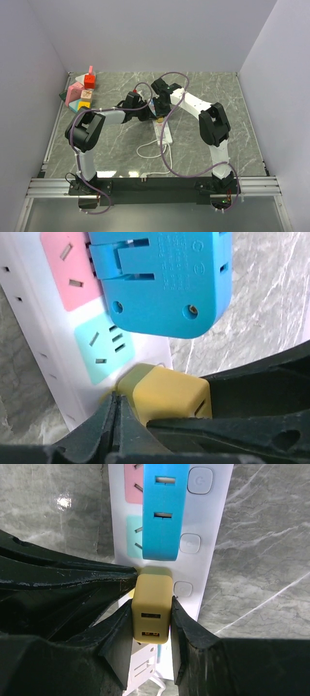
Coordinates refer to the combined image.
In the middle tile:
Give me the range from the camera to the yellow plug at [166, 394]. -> about 0.132 meters
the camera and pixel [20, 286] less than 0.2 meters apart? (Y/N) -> Y
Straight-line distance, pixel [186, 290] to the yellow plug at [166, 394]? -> about 0.052 meters
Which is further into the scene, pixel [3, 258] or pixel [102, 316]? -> pixel [102, 316]
